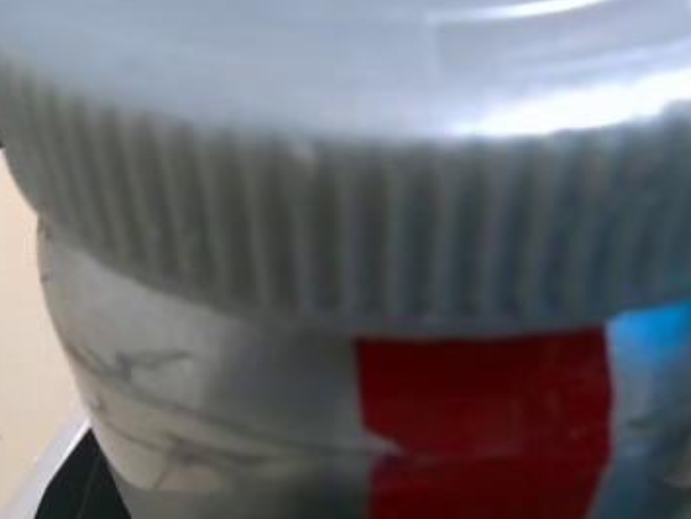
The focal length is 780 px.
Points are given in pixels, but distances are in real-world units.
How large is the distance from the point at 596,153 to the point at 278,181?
17 mm

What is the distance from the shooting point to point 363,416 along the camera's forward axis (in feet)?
0.173

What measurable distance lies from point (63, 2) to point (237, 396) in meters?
0.028

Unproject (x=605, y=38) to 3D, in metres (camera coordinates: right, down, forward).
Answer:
(0.015, -0.013, 0.046)

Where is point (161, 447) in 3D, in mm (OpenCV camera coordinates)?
(-15, 15, 60)

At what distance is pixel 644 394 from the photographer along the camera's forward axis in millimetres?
55

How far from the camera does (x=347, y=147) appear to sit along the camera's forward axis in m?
0.043

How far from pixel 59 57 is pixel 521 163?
0.028 m

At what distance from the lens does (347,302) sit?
0.049m

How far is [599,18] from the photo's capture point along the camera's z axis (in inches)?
1.84

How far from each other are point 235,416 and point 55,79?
0.025 meters

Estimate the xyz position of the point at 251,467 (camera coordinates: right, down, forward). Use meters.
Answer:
(-0.007, 0.016, 0.057)

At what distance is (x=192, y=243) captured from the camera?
49 millimetres

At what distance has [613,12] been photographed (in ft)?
0.154

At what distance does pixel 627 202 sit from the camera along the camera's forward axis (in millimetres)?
45

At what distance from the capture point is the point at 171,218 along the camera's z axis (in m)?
0.048
